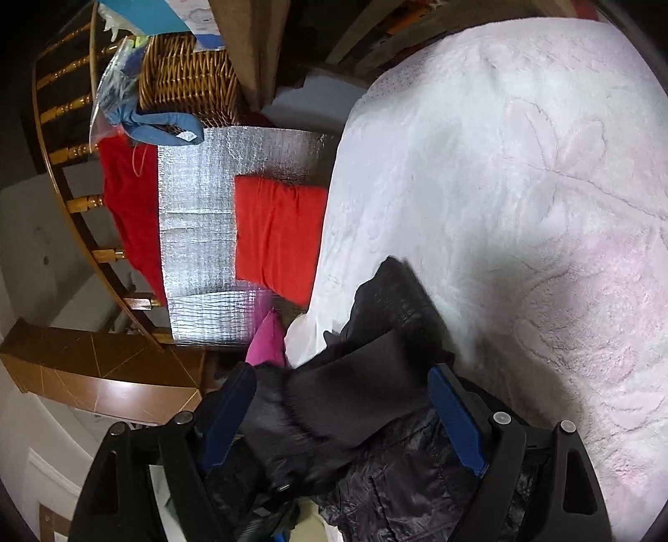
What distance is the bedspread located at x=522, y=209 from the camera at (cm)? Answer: 14.0 cm
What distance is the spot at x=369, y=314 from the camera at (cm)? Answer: 28.8 cm
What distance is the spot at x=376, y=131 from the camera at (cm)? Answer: 35.3 cm
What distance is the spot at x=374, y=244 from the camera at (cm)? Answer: 36.5 cm
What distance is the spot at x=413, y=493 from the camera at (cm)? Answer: 19.8 cm
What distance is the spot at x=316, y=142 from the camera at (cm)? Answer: 78.4 cm
